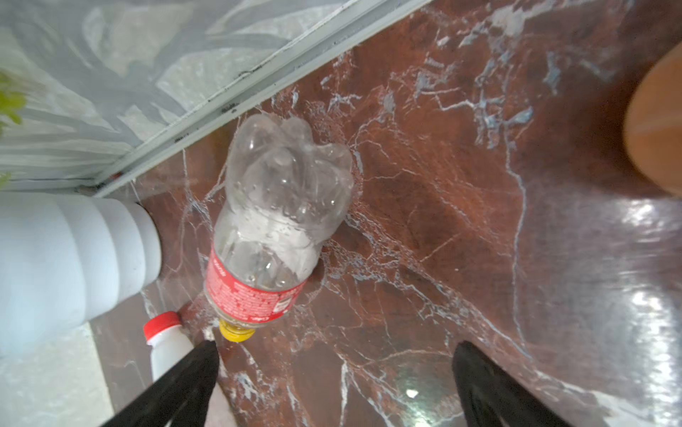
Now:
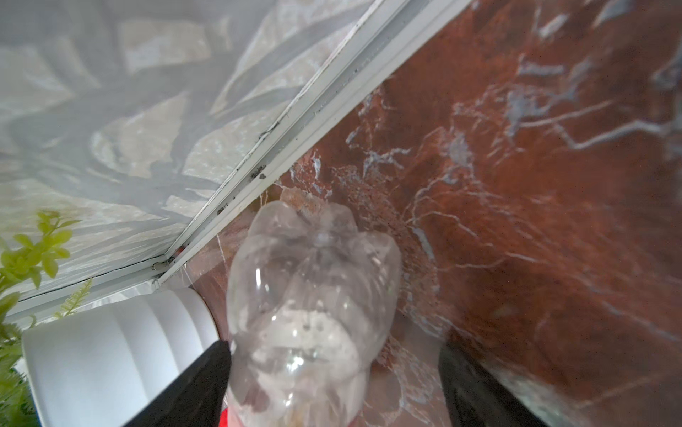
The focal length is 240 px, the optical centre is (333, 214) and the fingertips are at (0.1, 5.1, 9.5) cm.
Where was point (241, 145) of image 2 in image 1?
[221, 76]
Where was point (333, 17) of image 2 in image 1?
out of view
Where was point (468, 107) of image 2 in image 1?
[398, 76]
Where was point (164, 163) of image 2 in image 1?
[144, 66]
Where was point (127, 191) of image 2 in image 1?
[93, 83]
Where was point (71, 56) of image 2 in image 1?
out of view
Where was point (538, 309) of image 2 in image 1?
[412, 204]
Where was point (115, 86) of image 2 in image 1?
out of view
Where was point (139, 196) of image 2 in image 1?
[102, 93]
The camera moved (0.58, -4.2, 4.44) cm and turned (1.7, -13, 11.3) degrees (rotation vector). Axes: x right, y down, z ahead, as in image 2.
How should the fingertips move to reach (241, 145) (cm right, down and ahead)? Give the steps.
Match in image 1: (221, 76)
Lens distortion: small, but non-square pixels can throw off triangulation
Depth ≈ 20.9 cm
Right of the camera ≈ -8.0 cm
Down from the camera ≈ -5.6 cm
From the fingertips = (right, down, depth) - fingertips = (-8.0, -5.6, 20.9) - (0.1, 5.1, 9.5) = (-8.1, -10.7, 11.4) cm
If I closed now, would that point be between the fingertips? no
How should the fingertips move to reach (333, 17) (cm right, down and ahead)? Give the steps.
Match in image 1: out of view, so can't triangulate
Depth ≈ 12.8 cm
Right of the camera ≈ 0.0 cm
Down from the camera ≈ -9.8 cm
From the fingertips = (right, down, depth) - fingertips = (0.0, -9.8, 12.8) - (0.1, 5.1, 9.5) = (-0.1, -14.9, 3.3) cm
If I closed now, would that point be between the fingertips? no
